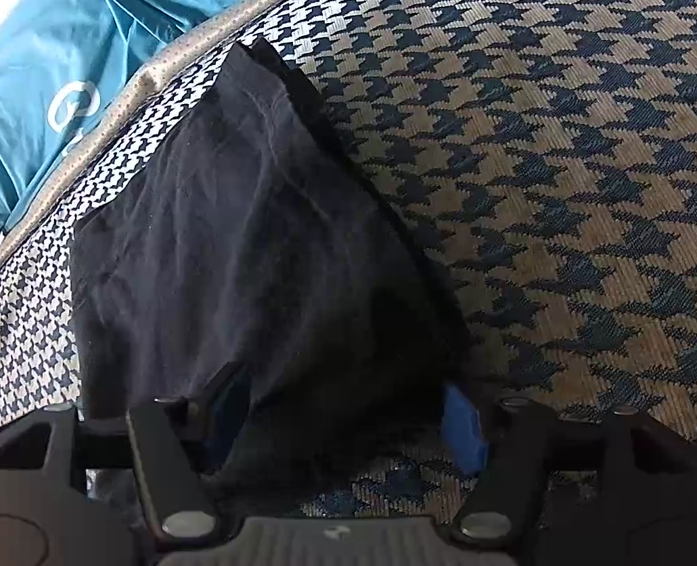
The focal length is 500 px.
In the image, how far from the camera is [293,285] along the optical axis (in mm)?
176

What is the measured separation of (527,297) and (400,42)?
0.16 meters

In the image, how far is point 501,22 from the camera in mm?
208

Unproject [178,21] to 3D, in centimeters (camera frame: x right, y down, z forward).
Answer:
(-14.5, -22.3, 37.6)

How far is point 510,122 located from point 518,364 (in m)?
0.10

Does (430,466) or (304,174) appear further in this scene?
(304,174)

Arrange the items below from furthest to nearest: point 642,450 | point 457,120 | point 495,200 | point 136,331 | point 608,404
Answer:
point 136,331
point 457,120
point 495,200
point 608,404
point 642,450

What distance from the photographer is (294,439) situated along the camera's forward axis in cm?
16.2

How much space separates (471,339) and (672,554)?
119 mm

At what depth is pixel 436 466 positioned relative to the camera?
0.501 ft

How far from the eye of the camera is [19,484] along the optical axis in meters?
0.06

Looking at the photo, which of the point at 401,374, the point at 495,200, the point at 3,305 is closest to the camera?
the point at 401,374

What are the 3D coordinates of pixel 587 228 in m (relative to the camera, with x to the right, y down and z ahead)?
(0.079, -0.017, 0.154)

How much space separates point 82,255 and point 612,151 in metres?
0.29

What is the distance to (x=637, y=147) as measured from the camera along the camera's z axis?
0.15m

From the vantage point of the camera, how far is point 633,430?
8.0 cm

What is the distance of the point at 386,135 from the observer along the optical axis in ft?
0.73

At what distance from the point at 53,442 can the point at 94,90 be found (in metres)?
0.45

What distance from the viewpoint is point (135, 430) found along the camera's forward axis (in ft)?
0.27

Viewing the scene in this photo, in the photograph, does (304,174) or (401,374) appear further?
(304,174)

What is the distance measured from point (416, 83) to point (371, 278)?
11.8 cm

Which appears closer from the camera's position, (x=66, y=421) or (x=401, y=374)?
(x=66, y=421)

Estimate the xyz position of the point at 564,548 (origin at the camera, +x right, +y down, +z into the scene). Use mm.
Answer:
(26, 32, 52)
